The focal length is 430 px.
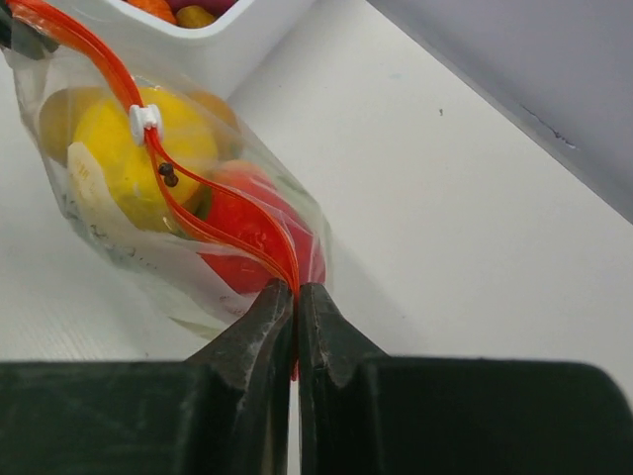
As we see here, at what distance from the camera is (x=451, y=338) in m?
0.459

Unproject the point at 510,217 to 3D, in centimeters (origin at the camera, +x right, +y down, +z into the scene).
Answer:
(24.0, -2.5, 53.3)

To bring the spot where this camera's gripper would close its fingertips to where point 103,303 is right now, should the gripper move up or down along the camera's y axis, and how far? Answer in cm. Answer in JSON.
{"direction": "down", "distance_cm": 5.1}

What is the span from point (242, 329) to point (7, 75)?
2.128ft

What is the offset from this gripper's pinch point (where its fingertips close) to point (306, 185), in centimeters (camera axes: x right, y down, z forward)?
(-0.6, -8.1, 37.4)

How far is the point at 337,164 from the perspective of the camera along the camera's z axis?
0.541m

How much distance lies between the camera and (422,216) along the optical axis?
521 millimetres

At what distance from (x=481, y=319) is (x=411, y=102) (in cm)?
30.8

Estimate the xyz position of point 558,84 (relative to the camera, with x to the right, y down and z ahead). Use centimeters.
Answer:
(31.7, -20.0, 56.3)

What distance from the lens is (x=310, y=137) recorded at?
0.555 m

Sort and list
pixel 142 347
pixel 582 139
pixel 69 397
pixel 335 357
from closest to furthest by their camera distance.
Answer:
1. pixel 69 397
2. pixel 335 357
3. pixel 142 347
4. pixel 582 139

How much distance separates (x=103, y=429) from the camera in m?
0.030

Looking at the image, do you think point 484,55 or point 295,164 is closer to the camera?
point 295,164

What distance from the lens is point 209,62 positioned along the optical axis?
46.7 cm

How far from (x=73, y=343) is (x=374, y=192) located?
371 mm

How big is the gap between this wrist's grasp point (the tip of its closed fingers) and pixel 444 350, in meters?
0.351

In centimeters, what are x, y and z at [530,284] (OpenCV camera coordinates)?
(24.6, 5.4, 49.6)

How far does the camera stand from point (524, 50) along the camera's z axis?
573 mm

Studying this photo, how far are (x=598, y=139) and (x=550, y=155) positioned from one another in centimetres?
5.9

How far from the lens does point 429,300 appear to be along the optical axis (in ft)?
1.562

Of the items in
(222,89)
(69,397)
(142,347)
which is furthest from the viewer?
(222,89)

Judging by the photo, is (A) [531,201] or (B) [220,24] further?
(A) [531,201]

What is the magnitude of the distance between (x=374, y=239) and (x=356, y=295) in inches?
2.84

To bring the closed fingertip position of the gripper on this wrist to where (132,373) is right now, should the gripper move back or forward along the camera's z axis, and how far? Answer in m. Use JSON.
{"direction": "back", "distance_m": 0.117}

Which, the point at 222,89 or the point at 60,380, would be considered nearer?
the point at 60,380

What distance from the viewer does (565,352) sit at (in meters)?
0.466

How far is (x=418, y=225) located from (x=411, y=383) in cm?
49.5
